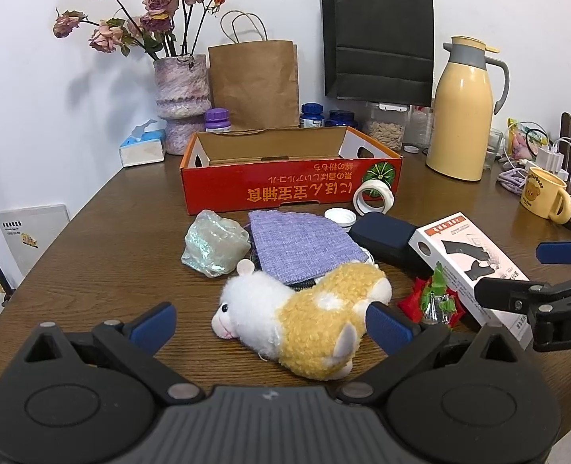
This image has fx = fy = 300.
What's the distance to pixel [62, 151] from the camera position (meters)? around 0.712 m
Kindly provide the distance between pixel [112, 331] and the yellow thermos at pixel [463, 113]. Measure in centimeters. around 64.8 cm
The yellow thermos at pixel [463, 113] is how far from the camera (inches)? around 19.4 in
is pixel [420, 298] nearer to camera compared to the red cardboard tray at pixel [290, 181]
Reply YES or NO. YES
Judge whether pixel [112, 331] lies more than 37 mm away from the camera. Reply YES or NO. YES
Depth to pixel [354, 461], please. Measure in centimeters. around 3.8 cm
